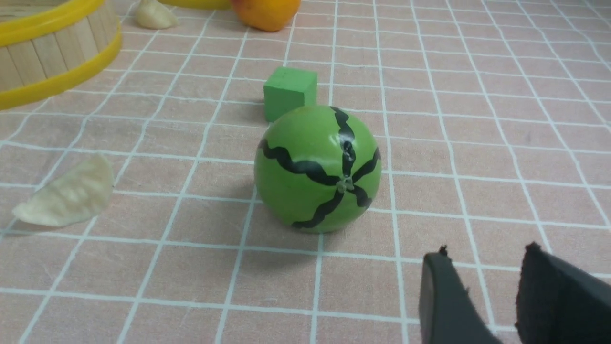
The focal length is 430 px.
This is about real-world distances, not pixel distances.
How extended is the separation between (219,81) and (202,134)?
0.267ft

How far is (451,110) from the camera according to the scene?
1.235 ft

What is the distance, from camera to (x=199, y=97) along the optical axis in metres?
0.379

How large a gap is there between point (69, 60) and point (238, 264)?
0.255 metres

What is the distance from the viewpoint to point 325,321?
0.747 feet

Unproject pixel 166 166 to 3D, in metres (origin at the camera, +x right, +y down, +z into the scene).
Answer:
(-0.107, -0.009, 0.312)

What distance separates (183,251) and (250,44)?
27.1 centimetres

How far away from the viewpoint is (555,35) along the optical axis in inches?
19.55

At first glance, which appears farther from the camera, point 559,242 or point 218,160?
point 218,160

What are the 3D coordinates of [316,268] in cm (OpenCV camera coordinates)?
(0.1, 5.2, 25.1)

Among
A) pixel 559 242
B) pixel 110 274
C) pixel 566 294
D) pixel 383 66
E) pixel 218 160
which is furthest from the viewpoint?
pixel 383 66

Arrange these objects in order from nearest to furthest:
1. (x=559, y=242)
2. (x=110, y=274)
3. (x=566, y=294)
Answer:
1. (x=566, y=294)
2. (x=110, y=274)
3. (x=559, y=242)

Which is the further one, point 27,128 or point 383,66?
point 383,66

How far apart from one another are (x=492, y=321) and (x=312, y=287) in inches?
3.82

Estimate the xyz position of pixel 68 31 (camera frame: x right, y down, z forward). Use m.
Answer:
(-0.205, -0.124, 0.362)

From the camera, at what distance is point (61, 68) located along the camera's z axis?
37.0cm

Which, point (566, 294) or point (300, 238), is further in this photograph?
point (300, 238)

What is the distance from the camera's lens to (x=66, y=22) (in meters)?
0.358

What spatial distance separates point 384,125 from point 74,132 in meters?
0.244

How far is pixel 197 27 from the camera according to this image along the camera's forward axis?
48.1 centimetres

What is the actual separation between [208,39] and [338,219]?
30.7 centimetres

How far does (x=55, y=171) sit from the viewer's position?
30.4 cm

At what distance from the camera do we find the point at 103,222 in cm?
27.2
